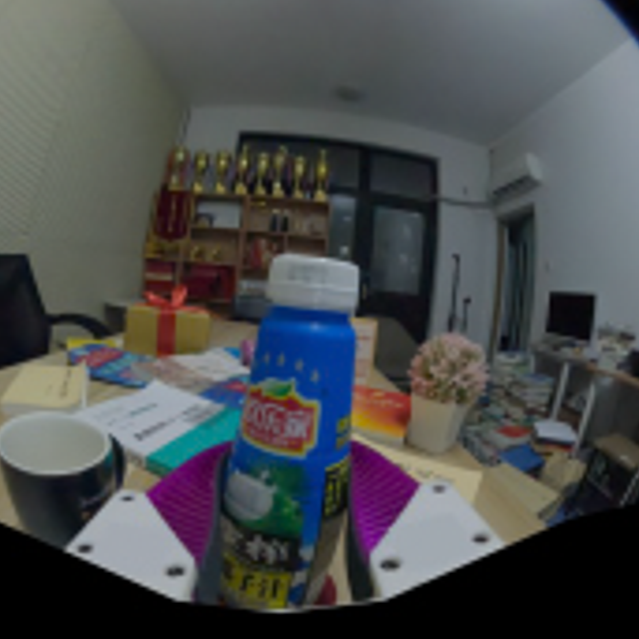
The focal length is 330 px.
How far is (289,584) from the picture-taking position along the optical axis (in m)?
0.095

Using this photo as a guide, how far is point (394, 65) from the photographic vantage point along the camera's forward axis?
7.555 feet

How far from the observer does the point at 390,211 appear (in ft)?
11.791

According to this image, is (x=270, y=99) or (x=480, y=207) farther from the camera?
(x=480, y=207)

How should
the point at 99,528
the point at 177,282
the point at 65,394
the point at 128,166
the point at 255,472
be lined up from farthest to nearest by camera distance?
the point at 177,282
the point at 128,166
the point at 65,394
the point at 255,472
the point at 99,528

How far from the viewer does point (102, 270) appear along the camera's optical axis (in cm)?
226.9

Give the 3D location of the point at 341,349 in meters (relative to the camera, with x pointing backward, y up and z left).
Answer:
(-0.103, -0.009, -0.007)

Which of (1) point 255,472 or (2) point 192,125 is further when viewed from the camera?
(2) point 192,125

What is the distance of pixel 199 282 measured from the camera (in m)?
3.090

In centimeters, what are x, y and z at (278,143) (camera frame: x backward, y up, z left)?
(-333.8, 201.1, 42.5)

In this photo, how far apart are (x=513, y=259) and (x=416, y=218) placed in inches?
56.19

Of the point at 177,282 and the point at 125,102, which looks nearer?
the point at 125,102

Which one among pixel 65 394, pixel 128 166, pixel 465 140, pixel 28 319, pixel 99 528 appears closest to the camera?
pixel 99 528

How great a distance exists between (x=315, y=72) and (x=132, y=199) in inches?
86.07

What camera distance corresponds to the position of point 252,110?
322.9cm

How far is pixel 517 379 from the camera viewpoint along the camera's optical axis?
2.015 metres

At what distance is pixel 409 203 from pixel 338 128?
121.7 cm

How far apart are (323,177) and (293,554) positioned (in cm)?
355.7

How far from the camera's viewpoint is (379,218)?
11.765 feet

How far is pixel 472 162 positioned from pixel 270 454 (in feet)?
15.125

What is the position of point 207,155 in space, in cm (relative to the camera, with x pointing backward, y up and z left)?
(-307.3, 179.5, 117.5)

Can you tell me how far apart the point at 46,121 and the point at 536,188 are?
168.32 inches

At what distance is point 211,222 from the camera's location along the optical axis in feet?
10.359
